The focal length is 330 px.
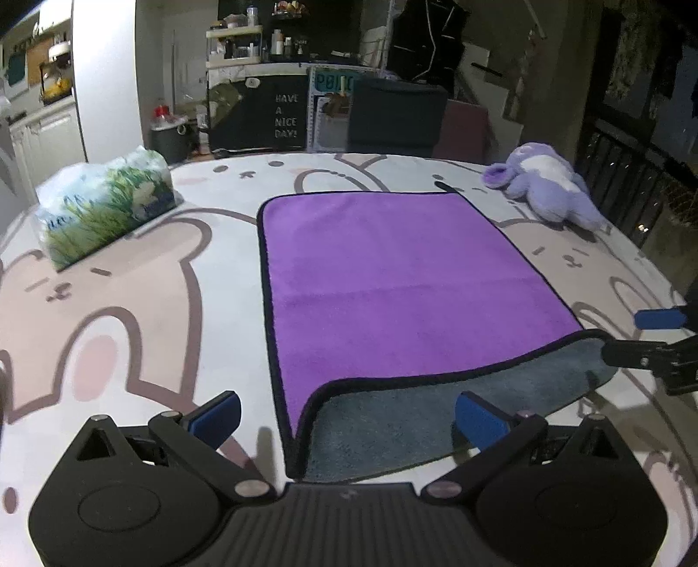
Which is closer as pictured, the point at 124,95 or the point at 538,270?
the point at 538,270

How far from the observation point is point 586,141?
6.679ft

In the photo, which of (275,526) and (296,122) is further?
(296,122)

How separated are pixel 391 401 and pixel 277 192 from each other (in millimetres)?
326

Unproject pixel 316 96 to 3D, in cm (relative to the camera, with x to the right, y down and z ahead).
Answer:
(-18.8, -132.0, 160.9)

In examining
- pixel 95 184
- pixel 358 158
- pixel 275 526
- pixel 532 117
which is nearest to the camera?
pixel 275 526

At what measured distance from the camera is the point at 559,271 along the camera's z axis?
346mm

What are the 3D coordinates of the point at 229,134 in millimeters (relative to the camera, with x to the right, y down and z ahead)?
(-745, -1153, 1720)

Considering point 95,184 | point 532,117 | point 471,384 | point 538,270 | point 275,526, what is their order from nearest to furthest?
point 275,526 → point 471,384 → point 95,184 → point 538,270 → point 532,117

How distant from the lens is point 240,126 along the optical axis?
5.566 ft

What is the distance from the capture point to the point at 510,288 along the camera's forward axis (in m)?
0.30

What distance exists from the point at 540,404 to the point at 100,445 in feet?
0.81

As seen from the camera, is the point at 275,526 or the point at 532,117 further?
the point at 532,117

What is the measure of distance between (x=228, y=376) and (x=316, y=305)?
0.288ft

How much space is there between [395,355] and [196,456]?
17.4 centimetres

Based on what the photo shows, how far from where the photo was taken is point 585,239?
432 mm

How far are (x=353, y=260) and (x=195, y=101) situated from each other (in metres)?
2.36

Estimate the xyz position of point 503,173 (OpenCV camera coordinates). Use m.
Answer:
(0.281, -0.260, 0.499)

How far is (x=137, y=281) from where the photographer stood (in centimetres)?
26.2

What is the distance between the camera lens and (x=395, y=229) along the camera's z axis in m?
0.35

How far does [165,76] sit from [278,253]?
91.72 inches

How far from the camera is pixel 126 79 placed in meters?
1.15

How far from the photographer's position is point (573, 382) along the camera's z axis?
0.688ft
